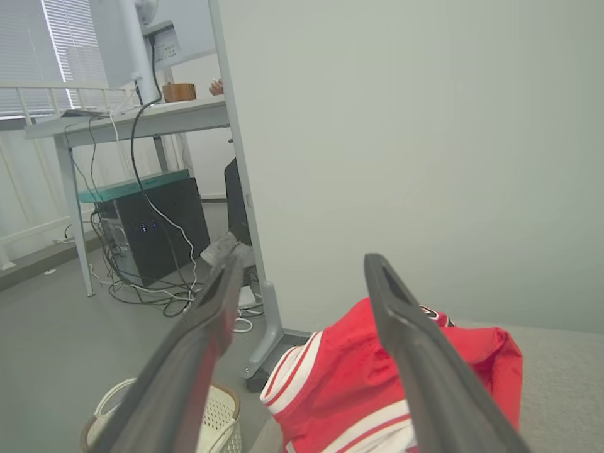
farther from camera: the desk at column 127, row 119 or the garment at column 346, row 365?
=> The desk is further away.
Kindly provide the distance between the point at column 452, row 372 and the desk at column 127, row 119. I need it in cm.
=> I get 103.7 cm.
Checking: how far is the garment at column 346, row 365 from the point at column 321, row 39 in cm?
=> Straight line: 61.9 cm.
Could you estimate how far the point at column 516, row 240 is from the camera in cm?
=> That's 60.2 cm.
